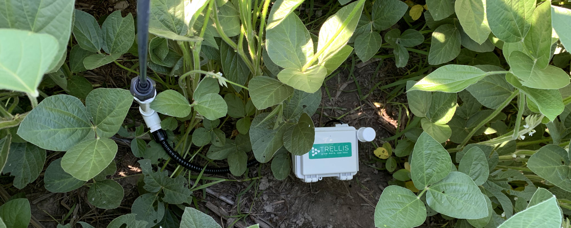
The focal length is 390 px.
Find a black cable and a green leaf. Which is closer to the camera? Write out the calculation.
Black cable: at (188, 164), depth ~ 89.0 cm
Green leaf: at (53, 125), depth ~ 58.9 cm
Depths: 58.9 < 89.0
Closer: green leaf
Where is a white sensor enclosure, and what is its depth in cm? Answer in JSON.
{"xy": [332, 153], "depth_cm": 89.5}
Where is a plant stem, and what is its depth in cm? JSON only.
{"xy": [488, 119], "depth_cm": 80.7}
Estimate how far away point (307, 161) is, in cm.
88.2
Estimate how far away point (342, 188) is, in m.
1.002
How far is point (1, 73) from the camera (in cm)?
36.0
